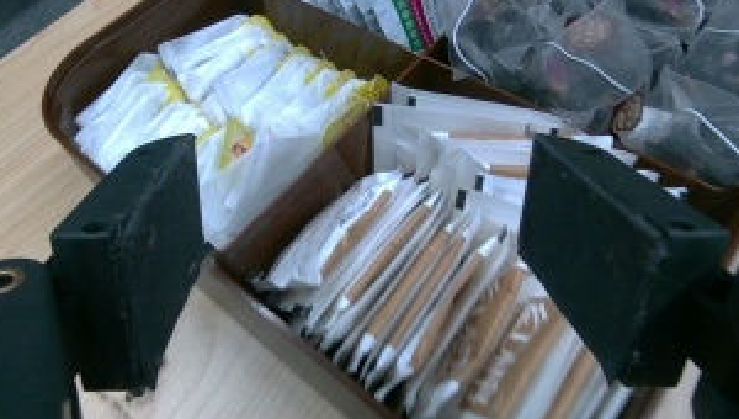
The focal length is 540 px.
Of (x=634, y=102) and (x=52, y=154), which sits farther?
(x=52, y=154)

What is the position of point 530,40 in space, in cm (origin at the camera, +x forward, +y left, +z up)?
(20.8, -6.2, 6.5)

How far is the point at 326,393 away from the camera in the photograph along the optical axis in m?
0.184

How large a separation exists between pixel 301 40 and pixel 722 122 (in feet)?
0.606

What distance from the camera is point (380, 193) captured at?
19.4cm

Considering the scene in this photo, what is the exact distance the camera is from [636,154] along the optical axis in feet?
0.633

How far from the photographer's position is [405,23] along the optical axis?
0.238m

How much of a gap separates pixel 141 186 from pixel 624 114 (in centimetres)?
17.4

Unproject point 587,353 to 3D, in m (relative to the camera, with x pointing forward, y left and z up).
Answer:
(0.158, -0.061, -0.041)

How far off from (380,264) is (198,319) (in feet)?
0.307

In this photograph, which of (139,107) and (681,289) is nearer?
(681,289)

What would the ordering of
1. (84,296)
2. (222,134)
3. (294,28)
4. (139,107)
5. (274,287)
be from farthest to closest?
(294,28) → (139,107) → (222,134) → (274,287) → (84,296)

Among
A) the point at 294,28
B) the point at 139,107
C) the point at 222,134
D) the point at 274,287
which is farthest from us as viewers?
the point at 294,28

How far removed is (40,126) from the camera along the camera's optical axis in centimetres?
29.2

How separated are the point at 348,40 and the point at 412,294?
13.4 centimetres

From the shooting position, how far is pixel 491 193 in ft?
0.618

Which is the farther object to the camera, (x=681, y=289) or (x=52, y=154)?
(x=52, y=154)

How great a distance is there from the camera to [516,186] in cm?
18.8

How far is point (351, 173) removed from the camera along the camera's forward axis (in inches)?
8.72

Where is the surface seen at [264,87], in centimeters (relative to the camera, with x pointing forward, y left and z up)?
(24.6, 4.9, 5.7)

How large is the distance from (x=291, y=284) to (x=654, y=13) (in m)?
0.178

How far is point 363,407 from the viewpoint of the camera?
0.153 m

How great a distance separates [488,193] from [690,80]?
0.089m
